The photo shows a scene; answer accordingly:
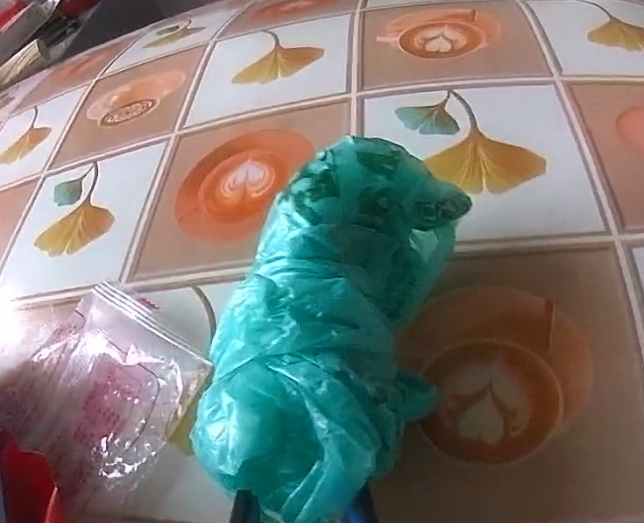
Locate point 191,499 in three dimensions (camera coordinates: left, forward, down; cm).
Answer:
(4.2, 15.6, 7.5)

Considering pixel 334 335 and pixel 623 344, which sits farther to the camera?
pixel 623 344

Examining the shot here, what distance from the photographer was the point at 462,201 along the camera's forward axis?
0.516 ft

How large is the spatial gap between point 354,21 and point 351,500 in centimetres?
28.4

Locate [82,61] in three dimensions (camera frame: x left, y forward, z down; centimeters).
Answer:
(20.6, 42.7, -18.8)

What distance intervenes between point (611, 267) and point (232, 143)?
18.1cm

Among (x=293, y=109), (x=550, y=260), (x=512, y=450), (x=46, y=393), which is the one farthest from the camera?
(x=293, y=109)

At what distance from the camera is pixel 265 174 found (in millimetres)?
240

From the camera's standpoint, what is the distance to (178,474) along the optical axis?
0.534ft

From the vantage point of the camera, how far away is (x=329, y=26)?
1.015 feet

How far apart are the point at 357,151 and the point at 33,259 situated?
193 mm

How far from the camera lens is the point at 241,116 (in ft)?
0.898

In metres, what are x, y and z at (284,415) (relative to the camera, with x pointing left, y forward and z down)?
(0.008, 0.110, 0.032)

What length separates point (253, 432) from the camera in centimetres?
10.7

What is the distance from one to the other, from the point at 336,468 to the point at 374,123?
176mm

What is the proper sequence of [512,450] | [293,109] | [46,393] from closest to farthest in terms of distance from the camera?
[512,450] < [46,393] < [293,109]

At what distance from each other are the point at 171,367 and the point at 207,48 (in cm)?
23.6

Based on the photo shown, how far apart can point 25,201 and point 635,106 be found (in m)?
0.333

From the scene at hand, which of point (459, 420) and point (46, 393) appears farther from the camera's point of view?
point (46, 393)

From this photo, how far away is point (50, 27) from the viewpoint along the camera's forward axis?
0.699 m

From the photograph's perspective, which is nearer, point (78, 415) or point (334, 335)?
point (334, 335)

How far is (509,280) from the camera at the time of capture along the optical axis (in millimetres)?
175

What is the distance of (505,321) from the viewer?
16.6cm
